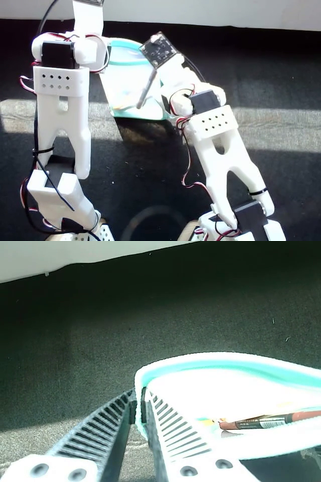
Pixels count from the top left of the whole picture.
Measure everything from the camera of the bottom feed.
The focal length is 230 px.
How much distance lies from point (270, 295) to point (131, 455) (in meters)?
0.238

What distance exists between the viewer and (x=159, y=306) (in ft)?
0.867

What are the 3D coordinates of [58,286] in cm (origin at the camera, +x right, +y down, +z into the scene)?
(-12.6, -9.5, 27.8)

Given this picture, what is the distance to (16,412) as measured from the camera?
27.7cm

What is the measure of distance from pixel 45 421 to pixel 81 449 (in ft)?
0.700

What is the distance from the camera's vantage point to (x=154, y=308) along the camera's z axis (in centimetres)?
26.5

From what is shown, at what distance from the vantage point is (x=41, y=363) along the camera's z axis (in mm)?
276

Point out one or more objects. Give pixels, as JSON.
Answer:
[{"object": "reddish-brown pencil", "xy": [271, 420]}]

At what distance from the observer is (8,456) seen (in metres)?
0.275

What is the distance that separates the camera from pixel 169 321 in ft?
0.861

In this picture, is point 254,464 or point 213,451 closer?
point 213,451

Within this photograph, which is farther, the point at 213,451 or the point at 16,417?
the point at 16,417

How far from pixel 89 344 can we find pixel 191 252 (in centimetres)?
16.0

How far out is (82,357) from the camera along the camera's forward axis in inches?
10.69

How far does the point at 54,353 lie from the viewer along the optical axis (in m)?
0.275

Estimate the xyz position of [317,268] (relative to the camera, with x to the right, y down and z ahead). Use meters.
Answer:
(0.171, -0.106, 0.248)

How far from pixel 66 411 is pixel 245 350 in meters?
0.220
